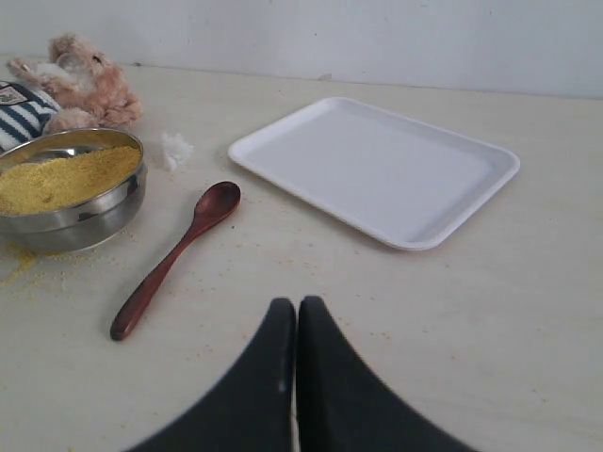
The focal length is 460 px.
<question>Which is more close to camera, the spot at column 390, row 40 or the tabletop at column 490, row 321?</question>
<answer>the tabletop at column 490, row 321</answer>
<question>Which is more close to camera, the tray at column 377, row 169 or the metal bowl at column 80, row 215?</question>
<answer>the metal bowl</answer>
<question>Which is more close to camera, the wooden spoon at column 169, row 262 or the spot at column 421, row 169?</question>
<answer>the wooden spoon at column 169, row 262</answer>
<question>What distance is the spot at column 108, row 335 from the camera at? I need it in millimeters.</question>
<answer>332 millimeters</answer>
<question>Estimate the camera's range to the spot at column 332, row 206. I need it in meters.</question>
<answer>0.427 meters</answer>
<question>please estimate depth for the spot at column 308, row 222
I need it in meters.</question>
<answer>0.421 meters</answer>
